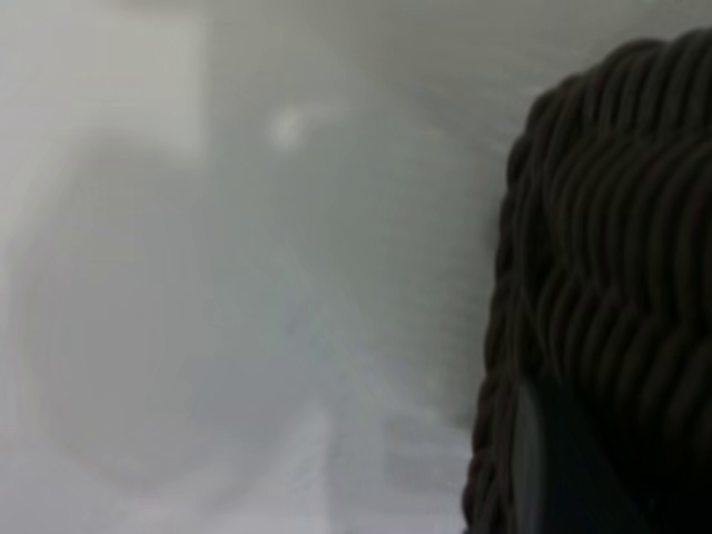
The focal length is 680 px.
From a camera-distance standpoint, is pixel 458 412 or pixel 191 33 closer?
pixel 191 33

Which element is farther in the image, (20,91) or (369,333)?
(369,333)

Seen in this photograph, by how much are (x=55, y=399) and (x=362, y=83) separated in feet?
0.334

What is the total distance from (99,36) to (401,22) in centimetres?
6.6

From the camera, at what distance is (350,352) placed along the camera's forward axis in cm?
17.5

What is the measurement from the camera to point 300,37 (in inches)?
6.06

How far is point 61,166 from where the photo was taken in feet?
0.483

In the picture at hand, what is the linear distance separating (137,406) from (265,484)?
1.53 inches

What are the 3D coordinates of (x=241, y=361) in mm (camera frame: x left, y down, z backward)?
(30, 21, -168)

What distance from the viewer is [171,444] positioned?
0.168 m

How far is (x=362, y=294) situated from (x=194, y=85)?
2.49 inches

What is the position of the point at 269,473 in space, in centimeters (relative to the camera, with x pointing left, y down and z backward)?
(2.4, 5.1, -17.7)

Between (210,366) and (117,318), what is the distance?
24 millimetres

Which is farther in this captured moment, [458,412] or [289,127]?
[458,412]

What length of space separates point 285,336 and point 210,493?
45 mm

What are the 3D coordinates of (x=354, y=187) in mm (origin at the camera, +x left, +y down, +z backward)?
(2, -21, -165)

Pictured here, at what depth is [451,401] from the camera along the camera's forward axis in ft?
0.613

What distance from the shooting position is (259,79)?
15.4 centimetres

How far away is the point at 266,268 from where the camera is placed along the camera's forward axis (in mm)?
164

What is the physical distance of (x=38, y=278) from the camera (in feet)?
0.497

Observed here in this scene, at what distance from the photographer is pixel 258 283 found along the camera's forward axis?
0.164 meters
